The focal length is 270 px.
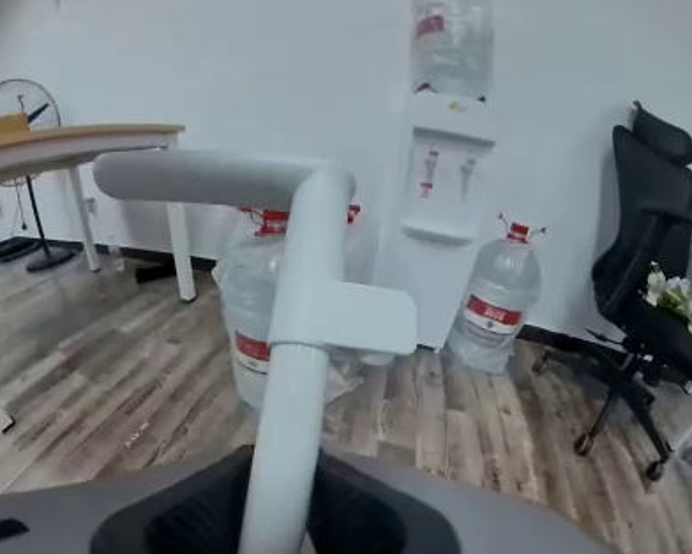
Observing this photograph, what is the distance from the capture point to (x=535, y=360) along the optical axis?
3.493ft

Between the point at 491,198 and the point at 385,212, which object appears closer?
the point at 491,198

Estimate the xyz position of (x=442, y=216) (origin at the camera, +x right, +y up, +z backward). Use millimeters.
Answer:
(305, 194, -855)

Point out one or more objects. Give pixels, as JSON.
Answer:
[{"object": "pole", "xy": [290, 387]}, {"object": "water dispenser", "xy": [447, 157]}]

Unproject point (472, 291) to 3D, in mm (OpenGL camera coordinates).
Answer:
(454, -45, -954)

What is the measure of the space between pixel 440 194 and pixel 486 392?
0.66m

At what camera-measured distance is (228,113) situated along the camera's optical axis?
3.479 feet

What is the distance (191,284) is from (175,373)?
0.50 meters

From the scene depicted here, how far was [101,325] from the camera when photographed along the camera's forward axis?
31.66 inches

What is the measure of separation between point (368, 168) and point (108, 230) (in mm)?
1747

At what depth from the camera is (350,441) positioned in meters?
0.60

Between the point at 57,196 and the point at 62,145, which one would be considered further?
the point at 57,196

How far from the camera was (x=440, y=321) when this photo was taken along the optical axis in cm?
97.0

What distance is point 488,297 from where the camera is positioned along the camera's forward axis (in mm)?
915

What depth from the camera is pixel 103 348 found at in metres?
0.70

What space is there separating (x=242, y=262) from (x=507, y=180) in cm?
103.0

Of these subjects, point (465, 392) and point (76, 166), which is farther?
point (76, 166)

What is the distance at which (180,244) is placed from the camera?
0.98 m
